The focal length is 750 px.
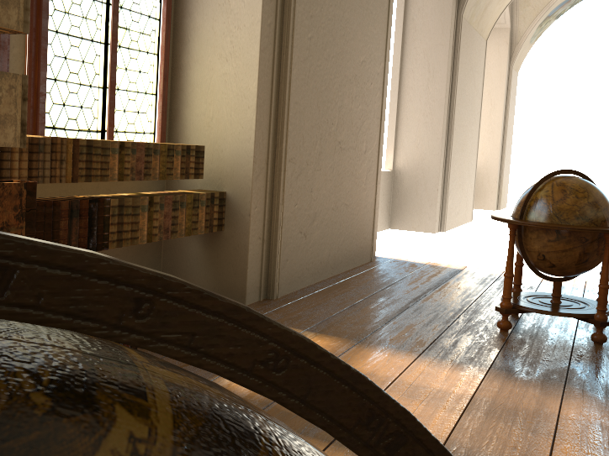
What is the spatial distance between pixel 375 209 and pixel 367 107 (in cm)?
146

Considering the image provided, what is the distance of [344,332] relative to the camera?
19.9 ft

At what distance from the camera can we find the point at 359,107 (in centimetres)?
902

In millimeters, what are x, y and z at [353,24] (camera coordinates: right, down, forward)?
(568, -2348, 8540)

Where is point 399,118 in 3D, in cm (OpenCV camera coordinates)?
(183, -210, 1421)

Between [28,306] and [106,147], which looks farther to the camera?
[106,147]

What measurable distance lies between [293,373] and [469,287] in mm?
8298

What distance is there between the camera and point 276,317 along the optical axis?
6.50m

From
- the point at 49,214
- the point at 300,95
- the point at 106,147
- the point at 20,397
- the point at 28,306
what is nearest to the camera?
the point at 20,397

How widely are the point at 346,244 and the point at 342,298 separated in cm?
168

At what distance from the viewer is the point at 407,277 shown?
893cm

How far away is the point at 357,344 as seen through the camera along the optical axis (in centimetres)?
573

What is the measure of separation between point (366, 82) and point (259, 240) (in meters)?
3.12

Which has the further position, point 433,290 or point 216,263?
point 433,290

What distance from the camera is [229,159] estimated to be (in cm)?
682

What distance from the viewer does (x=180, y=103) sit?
6.97 m

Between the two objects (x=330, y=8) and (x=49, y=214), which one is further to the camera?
(x=330, y=8)

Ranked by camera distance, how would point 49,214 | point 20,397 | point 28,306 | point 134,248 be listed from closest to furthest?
1. point 20,397
2. point 28,306
3. point 49,214
4. point 134,248

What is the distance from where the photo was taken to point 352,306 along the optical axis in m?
7.08

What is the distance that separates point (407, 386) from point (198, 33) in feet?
12.6

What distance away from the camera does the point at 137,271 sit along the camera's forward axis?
39cm

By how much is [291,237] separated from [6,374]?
7.13 m

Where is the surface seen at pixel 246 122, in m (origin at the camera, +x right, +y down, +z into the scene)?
(-0.52, -0.95, 6.73)
